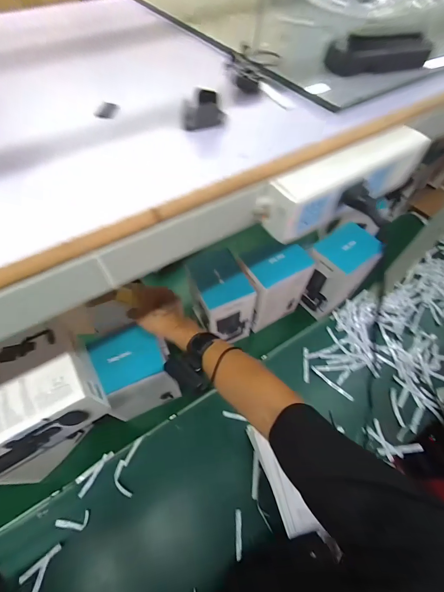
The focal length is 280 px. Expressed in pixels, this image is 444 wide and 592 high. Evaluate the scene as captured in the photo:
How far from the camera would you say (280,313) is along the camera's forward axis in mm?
799

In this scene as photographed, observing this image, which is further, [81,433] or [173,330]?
[81,433]

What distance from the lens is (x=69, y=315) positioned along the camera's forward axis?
53.1 centimetres

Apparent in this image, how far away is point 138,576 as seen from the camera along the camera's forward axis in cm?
56.3

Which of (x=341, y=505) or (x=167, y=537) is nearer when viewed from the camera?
(x=341, y=505)

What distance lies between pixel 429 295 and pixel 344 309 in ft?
0.829

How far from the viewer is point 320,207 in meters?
0.238

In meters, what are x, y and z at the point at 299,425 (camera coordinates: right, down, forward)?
(0.092, 0.155, 0.331)

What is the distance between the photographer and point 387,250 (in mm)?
767

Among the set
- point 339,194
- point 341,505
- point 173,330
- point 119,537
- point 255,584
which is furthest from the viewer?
point 119,537

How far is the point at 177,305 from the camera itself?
516 mm

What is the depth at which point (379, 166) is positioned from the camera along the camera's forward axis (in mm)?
247

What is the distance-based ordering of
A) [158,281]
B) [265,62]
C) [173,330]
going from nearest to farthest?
1. [265,62]
2. [173,330]
3. [158,281]

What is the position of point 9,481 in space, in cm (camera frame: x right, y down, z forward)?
(-43.8, 38.2, 56.9)

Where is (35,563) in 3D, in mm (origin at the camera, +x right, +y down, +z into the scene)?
(-359, 517, 533)

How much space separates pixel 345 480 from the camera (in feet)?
0.853

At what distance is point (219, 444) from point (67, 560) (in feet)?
1.188

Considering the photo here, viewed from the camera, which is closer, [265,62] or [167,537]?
[265,62]

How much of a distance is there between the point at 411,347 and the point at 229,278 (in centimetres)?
55.0

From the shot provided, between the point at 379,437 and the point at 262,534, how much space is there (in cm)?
33.6

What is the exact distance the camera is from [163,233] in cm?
20.1

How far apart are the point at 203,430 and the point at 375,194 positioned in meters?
0.616

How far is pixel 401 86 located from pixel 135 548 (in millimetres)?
880
